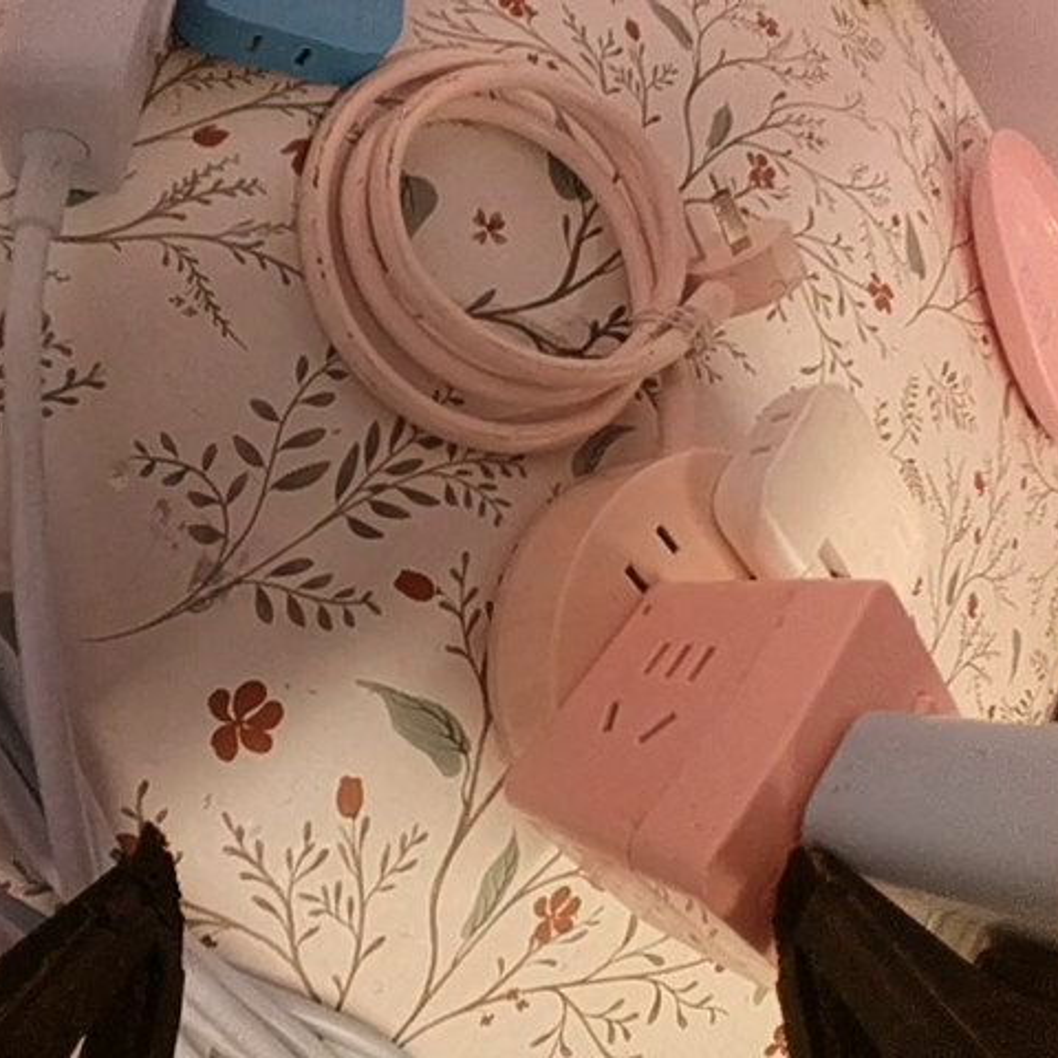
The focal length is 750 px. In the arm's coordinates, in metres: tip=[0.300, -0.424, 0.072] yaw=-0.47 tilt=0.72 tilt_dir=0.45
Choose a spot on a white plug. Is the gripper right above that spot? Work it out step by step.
White plug: pixel (73, 60)
Where the gripper would land: (332, 789)
Offset right in the picture ≈ -0.064 m
Offset up in the picture ≈ 0.131 m
Picture right, in the arm's axes = (cos(yaw), sin(yaw)) = (cos(-0.47), sin(-0.47)) = (0.892, -0.453)
Picture up, in the arm's axes = (-sin(yaw), cos(yaw)) = (0.453, 0.892)
Move = offset right · picture right + offset up · picture up = -0.064 · (0.892, -0.453) + 0.131 · (0.453, 0.892) = (0.002, 0.146) m
New position = tip + move = (0.300, -0.424) + (0.002, 0.146) = (0.302, -0.278) m
Distance to move = √(0.002² + 0.146²) = 0.146 m
Lined up (within 0.02 m)? 0.146 ≥ 0.02, so no
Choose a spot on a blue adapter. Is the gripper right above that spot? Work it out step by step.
Blue adapter: pixel (329, 42)
Where the gripper would land: (332, 789)
Offset right in the picture ≈ -0.013 m
Offset up in the picture ≈ 0.167 m
Picture right, in the arm's axes = (cos(yaw), sin(yaw)) = (cos(-0.47), sin(-0.47)) = (0.892, -0.453)
Picture up, in the arm's axes = (-sin(yaw), cos(yaw)) = (0.453, 0.892)
Move = offset right · picture right + offset up · picture up = -0.013 · (0.892, -0.453) + 0.167 · (0.453, 0.892) = (0.064, 0.155) m
New position = tip + move = (0.300, -0.424) + (0.064, 0.155) = (0.364, -0.269) m
Distance to move = √(0.064² + 0.155²) = 0.168 m
Lined up (within 0.02 m)? 0.168 ≥ 0.02, so no
